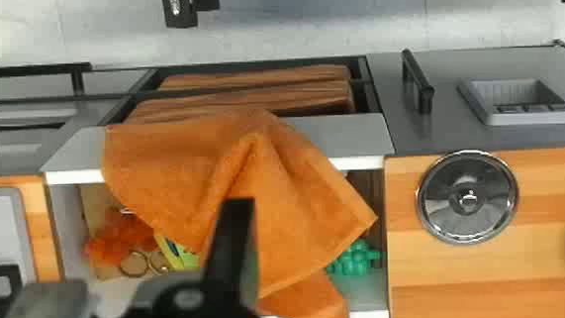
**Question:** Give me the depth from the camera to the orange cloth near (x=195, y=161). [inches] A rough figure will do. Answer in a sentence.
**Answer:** The distance from the camera to the orange cloth near (x=195, y=161) is 28 in.

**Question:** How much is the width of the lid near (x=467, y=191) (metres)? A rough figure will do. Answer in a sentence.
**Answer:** Side to side, the width of the lid near (x=467, y=191) is about 0.10 m.

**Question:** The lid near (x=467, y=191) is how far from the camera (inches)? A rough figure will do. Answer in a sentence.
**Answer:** From where the picture was taken, the lid near (x=467, y=191) is about 29 in away.

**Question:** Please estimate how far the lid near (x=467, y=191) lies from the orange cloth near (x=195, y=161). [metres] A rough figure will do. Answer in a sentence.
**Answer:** The actual distance between the lid near (x=467, y=191) and the orange cloth near (x=195, y=161) is close to 0.27 m.

